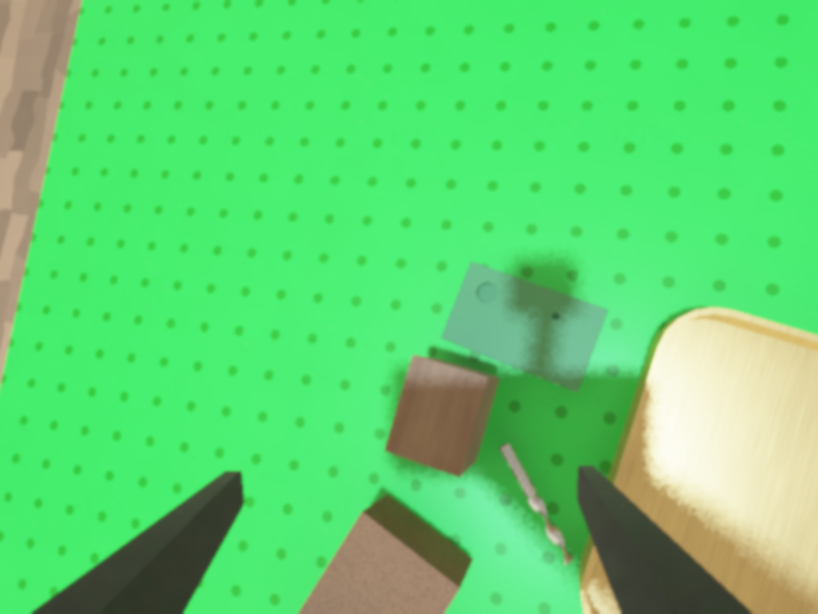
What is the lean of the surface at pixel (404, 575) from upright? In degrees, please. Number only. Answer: 90
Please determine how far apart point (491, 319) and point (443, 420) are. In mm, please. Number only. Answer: 82
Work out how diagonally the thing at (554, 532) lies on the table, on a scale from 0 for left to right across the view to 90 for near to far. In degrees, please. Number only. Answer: 61
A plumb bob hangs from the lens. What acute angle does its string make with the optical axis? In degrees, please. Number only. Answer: 18
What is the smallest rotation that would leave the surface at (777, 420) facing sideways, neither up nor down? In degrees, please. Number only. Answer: 90
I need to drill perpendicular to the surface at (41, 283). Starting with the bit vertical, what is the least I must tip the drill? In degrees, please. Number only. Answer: 0
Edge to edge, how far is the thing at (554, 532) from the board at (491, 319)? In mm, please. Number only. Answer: 48
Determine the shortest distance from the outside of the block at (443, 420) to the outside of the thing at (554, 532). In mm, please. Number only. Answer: 13
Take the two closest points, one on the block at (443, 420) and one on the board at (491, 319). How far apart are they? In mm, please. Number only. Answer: 10
